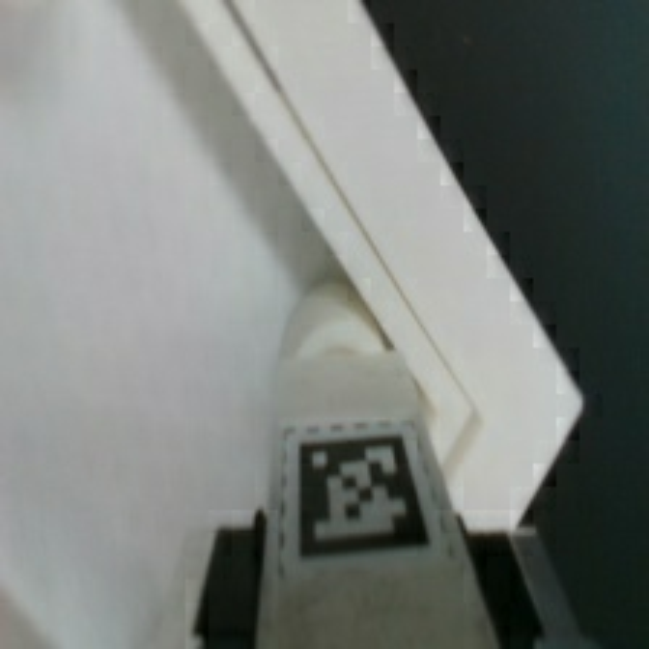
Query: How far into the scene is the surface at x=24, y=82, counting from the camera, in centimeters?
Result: The surface at x=24, y=82 sits about 12.8 cm away.
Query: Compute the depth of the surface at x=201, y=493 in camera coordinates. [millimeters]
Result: 148 mm, roughly.
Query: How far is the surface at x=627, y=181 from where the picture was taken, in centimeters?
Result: It's 14.2 cm away.
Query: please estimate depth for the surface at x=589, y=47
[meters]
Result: The surface at x=589, y=47 sits about 0.136 m away.
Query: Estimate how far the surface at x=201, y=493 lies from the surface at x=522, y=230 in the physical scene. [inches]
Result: The distance is about 4.4 in.
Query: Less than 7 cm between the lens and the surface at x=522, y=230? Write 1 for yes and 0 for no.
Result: 0
